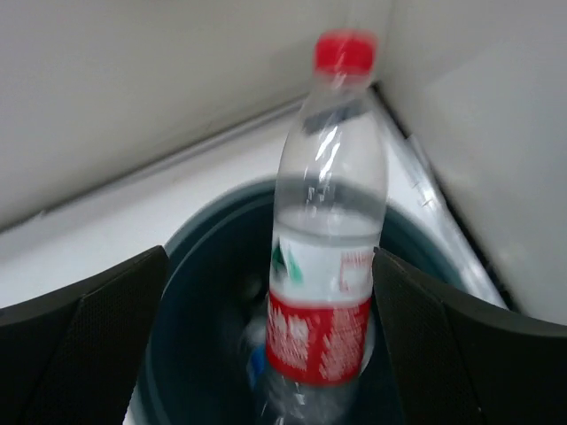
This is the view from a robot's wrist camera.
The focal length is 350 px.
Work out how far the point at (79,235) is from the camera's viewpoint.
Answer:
53.1 centimeters.
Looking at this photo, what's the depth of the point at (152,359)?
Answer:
24.5 centimeters.
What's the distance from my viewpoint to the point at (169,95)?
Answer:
43.1 centimeters.
